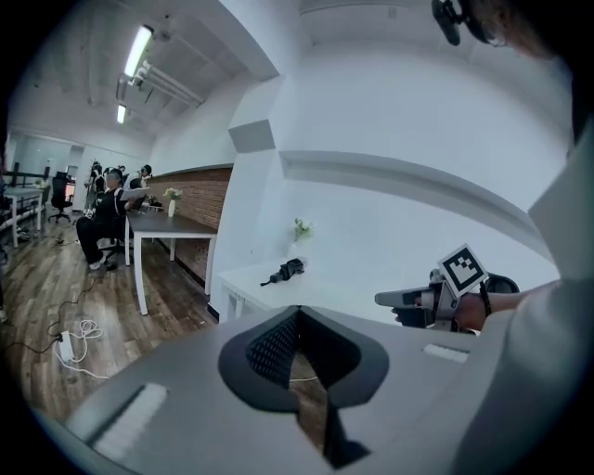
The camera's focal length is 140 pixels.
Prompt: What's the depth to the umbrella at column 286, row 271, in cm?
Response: 56.3 centimetres

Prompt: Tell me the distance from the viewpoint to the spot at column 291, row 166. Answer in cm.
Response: 101.8 centimetres

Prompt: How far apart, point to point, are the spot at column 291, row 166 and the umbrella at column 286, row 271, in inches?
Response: 32.5 inches

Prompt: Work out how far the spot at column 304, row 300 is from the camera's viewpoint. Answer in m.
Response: 0.456 metres

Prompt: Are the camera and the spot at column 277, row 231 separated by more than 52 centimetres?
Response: yes

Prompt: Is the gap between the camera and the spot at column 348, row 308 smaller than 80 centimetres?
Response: yes

